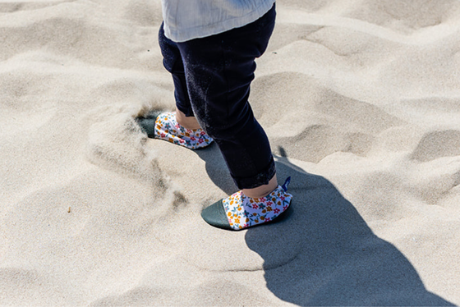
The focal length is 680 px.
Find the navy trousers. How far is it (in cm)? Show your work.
Position in the image: (224, 93)
Edges: (209, 36), (252, 187)
Span in the image = sqrt((252 - 209)**2 + (187 - 36)**2) = 157 px
Actual span ~ 24.0 cm
Depth = focal length * actual span / span in the image = 680 * 24.0 / 157 = 103.9 cm
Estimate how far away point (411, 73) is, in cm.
147.9
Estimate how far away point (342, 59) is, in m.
1.54
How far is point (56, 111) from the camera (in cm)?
136.1
